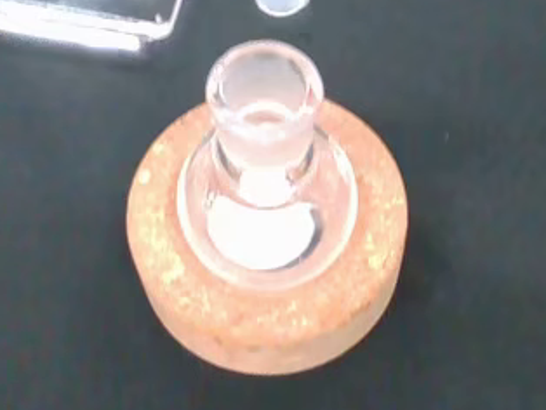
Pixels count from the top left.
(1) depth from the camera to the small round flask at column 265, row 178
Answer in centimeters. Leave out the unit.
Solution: 26.6
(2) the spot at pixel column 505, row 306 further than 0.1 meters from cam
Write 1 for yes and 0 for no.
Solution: 1
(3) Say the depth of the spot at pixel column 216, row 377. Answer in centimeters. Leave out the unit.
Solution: 30.8
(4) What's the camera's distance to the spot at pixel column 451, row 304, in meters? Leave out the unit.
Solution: 0.317
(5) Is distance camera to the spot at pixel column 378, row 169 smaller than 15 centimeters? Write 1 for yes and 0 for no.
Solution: 0
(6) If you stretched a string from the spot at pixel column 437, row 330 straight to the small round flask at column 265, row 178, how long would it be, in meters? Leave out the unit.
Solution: 0.082
